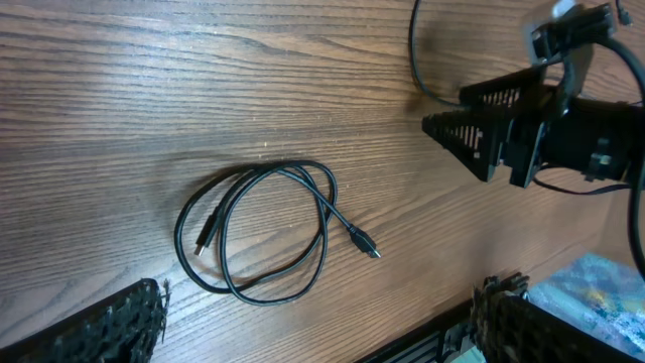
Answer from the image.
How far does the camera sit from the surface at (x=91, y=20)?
The depth is 18.5 centimeters.

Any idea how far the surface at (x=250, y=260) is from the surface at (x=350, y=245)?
11.1 centimeters or so.

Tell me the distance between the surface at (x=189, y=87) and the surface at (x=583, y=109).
~29.0 centimeters

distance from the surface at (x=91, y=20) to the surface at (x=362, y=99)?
It's about 20.7 centimeters.

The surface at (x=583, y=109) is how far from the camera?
I'd say 24.7 centimeters.

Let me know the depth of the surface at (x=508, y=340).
About 8.2 centimeters.

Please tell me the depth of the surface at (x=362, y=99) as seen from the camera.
Roughly 30.4 centimeters.

